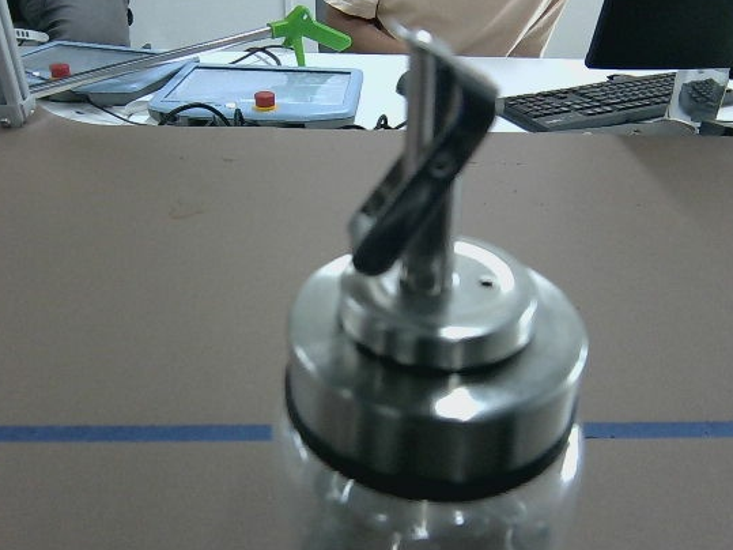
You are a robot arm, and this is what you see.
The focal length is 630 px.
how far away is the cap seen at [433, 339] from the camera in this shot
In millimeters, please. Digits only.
140
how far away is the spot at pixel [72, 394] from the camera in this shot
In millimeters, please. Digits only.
320
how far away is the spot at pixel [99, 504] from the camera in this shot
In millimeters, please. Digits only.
266
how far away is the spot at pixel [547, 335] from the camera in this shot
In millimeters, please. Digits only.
158
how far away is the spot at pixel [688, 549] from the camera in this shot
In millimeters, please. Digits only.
254
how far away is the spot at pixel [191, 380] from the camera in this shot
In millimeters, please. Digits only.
330
